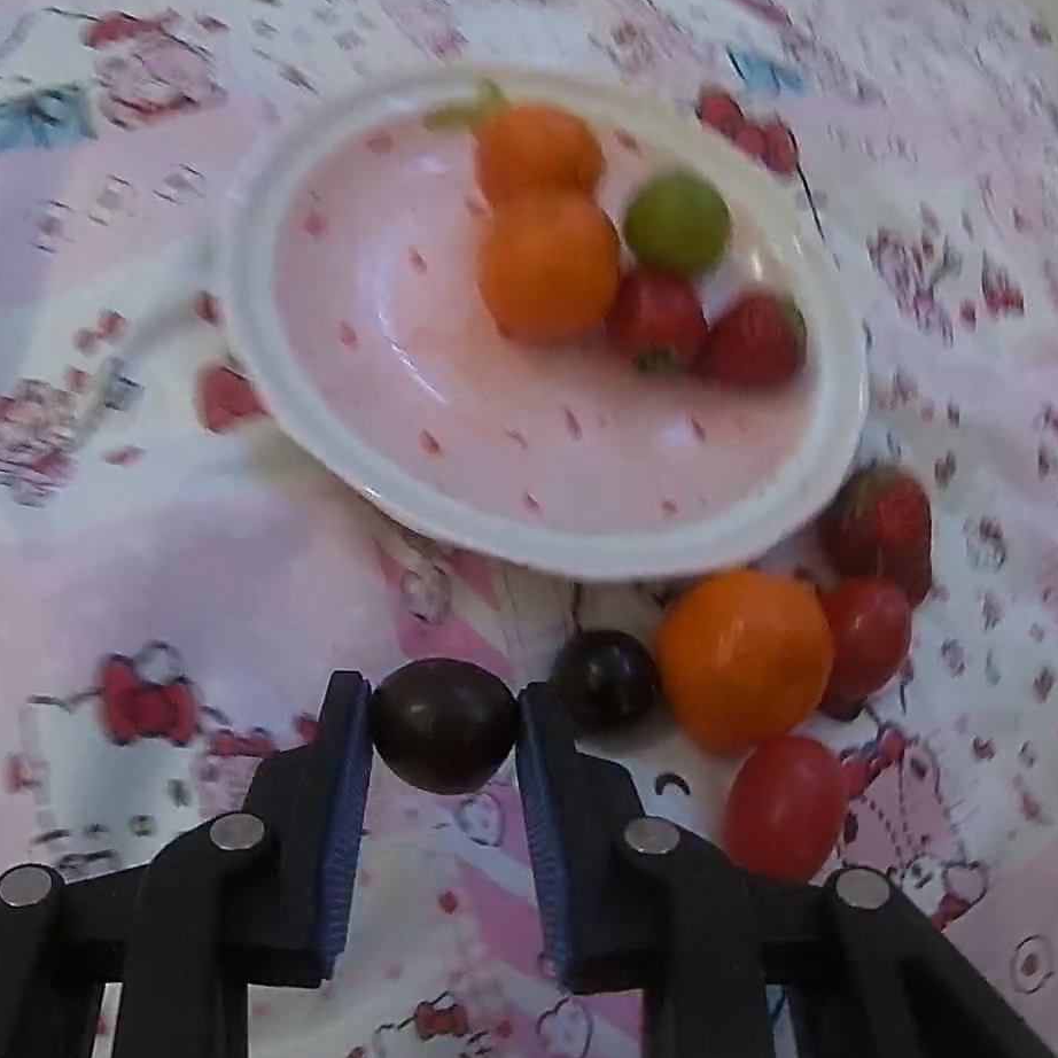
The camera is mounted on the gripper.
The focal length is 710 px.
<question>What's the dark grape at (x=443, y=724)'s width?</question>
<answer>Somewhere near 2.4 centimetres.</answer>
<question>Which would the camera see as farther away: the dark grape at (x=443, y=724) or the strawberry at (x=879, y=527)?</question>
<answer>The strawberry is further.</answer>
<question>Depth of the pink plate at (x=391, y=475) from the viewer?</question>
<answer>Its depth is about 16.1 centimetres.</answer>
